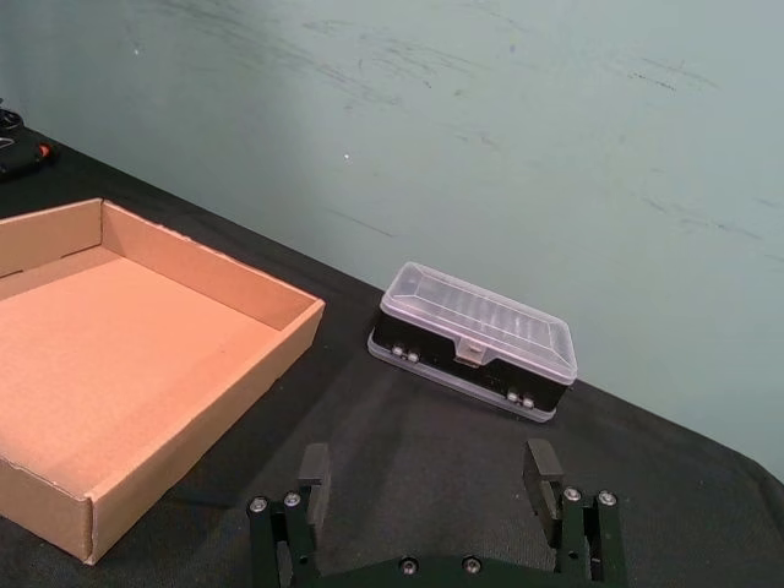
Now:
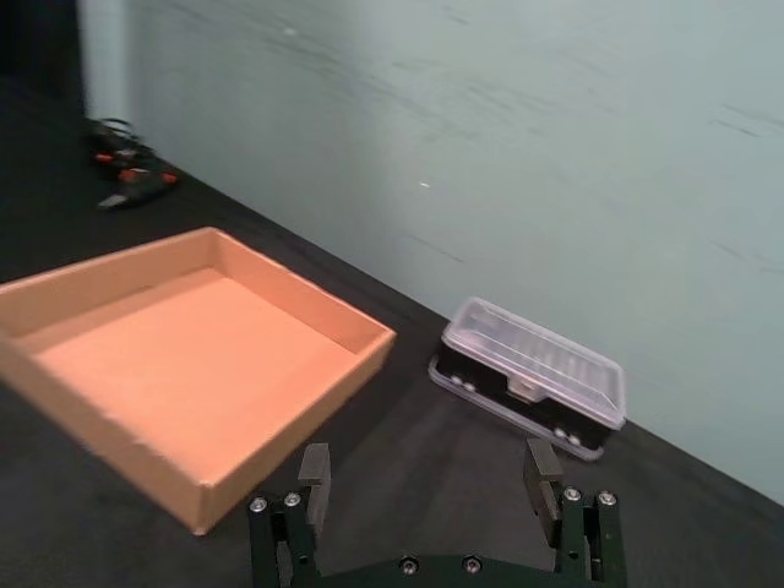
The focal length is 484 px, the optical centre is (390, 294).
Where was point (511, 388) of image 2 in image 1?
[458, 354]
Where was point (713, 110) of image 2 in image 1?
[630, 64]
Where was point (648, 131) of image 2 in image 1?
[570, 88]
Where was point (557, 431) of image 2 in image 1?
[510, 395]
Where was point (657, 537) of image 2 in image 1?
[618, 492]
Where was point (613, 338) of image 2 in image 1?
[548, 303]
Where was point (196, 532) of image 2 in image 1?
[84, 560]
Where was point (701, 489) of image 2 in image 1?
[651, 439]
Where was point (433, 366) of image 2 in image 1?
[370, 338]
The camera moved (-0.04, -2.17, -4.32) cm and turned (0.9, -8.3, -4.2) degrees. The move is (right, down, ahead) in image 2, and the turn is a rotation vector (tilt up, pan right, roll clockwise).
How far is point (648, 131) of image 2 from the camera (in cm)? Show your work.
Same point in image 1: (570, 88)
Lens distortion: small
Without the rotation = (570, 88) rotated by (-0.9, 8.3, 4.2) degrees = (669, 100)
Shift in y = 100 - 131 = -31 px
Pixels from centre = 100 - 294 = -194 px
Depth = (focal length * move down - pixels from centre * move ahead) / shift = (484 * (-2.17) - (-194) * (-4.32)) / (-31) = (-1050.28 - 838.08) / (-31) = -1888.36 / (-31) = 60.9 cm
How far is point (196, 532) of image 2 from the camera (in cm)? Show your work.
Same point in image 1: (84, 560)
Lens distortion: small
Without the rotation = (84, 560) rotated by (-0.9, 8.3, 4.2) degrees = (155, 530)
Shift in x = 155 - 196 = -41 px
Pixels from centre = 155 - 390 = -235 px
Depth = (focal length * move right - pixels from centre * move ahead) / shift = (484 * (-0.04) - (-235) * (-4.32)) / (-41) = (-19.36 - 1015.2) / (-41) = -1034.56 / (-41) = 25.2 cm
